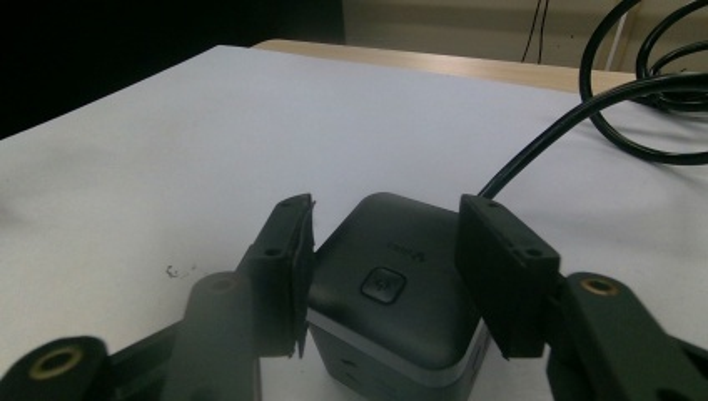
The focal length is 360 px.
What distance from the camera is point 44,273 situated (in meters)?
0.228

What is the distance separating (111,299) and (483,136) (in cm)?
26.4

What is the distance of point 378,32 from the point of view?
61.90 inches

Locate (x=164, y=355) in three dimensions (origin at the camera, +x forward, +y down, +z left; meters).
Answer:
(0.066, 0.028, 0.035)

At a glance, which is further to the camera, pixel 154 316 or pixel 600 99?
pixel 154 316

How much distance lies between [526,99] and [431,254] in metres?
0.238

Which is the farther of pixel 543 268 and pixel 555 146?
pixel 555 146

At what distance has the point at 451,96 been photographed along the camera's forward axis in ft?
1.060

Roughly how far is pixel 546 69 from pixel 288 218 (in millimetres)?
389

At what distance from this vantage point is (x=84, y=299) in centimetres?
20.5

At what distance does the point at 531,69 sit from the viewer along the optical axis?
0.384 meters

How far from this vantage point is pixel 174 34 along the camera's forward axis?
32.17 inches

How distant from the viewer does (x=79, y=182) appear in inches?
12.04

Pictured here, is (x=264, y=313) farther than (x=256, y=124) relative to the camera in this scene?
No

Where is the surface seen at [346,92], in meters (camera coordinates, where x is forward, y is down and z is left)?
(0.361, -0.107, 0.007)

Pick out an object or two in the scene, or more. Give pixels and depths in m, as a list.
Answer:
- black cube-shaped power adapter [393,284]: 0.113 m

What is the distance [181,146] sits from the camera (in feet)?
1.077
